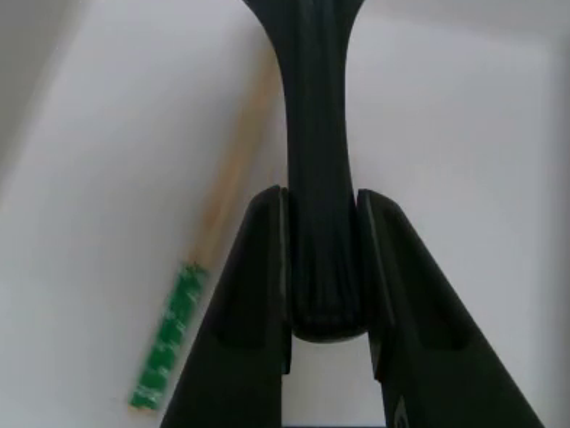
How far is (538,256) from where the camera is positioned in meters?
0.26

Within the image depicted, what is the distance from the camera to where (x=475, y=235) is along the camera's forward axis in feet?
0.86

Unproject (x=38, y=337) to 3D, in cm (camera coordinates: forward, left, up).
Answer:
(24.0, 12.5, -6.3)

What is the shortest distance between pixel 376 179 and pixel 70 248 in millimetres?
169

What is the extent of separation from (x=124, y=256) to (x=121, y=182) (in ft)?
0.14

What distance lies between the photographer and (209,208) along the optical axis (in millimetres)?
260

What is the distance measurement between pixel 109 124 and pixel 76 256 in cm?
7.5

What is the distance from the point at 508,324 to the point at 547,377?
1.25 inches

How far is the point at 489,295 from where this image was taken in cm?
25.6

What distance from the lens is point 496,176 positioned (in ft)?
0.86

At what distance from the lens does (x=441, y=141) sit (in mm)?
261

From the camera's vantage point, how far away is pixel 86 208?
0.26 m

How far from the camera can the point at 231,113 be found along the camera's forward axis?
264 millimetres

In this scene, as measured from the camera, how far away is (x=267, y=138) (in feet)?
0.87

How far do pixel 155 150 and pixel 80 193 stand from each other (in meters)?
0.05

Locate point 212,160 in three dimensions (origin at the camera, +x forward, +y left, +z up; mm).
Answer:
(264, 40, 30)

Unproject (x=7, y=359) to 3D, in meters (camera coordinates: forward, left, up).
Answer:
(0.236, 0.139, -0.073)

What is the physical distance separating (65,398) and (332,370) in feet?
0.43
